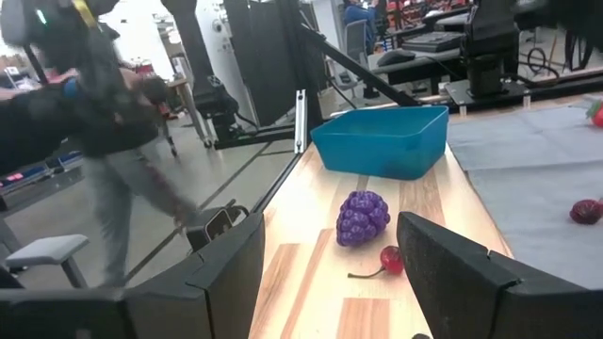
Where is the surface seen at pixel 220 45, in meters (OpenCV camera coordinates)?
(-0.969, -1.486, 3.608)

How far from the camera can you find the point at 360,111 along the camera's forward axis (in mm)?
557

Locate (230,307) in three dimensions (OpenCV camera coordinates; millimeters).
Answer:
(-17, 32, 70)

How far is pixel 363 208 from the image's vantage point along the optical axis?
0.303 metres

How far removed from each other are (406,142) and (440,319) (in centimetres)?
32.6

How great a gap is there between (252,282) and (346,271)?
0.214m

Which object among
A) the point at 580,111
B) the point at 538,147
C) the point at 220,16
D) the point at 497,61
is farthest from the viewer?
the point at 220,16

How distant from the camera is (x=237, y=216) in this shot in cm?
40.2

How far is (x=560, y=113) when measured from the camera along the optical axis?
48.5 centimetres

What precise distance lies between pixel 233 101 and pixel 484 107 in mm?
566

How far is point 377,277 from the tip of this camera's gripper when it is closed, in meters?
0.185

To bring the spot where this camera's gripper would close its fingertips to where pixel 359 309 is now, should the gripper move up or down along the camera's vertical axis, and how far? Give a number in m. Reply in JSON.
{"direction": "down", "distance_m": 0.091}

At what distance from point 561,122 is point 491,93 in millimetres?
162

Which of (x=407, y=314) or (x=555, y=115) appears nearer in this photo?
(x=407, y=314)

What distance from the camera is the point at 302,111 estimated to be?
0.660 meters

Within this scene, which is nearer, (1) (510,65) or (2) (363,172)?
(2) (363,172)

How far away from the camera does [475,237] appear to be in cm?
28.2

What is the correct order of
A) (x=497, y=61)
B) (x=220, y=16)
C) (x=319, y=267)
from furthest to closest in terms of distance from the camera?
(x=220, y=16), (x=497, y=61), (x=319, y=267)

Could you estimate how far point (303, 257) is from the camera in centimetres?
31.8

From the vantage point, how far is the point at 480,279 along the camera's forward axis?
0.208 ft

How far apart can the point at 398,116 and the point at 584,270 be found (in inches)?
12.95

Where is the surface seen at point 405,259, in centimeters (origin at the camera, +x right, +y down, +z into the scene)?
(3.4, 2.9, 9.9)

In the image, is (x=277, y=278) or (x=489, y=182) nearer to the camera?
(x=277, y=278)

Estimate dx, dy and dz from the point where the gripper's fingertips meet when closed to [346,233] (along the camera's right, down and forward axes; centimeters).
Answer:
(3.3, 4.2, 19.0)

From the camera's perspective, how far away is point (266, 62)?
3479mm

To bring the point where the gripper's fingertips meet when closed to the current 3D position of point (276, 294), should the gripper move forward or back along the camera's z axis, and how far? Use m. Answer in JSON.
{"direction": "forward", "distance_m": 0.170}

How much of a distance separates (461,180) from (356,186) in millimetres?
133
